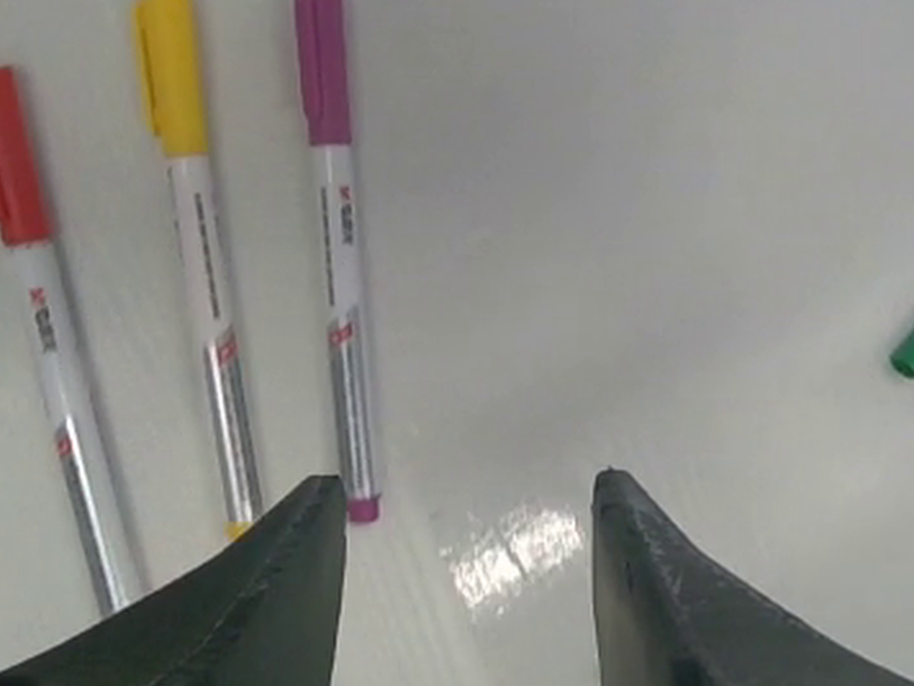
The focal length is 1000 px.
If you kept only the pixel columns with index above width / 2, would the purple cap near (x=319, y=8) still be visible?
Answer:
no
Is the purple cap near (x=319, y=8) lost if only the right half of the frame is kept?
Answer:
yes
